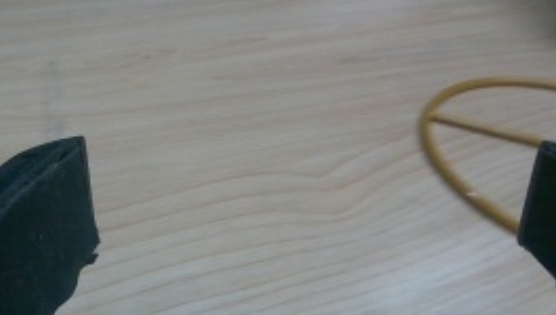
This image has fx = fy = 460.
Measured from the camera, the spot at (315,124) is 10 inches away.
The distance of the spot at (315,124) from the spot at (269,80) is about 2 inches.
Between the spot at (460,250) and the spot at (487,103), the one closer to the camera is the spot at (460,250).
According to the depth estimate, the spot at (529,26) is 15 inches from the camera.
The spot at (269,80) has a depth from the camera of 12 inches.
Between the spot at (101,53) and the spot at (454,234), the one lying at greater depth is the spot at (101,53).
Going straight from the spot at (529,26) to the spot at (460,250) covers 11 inches.
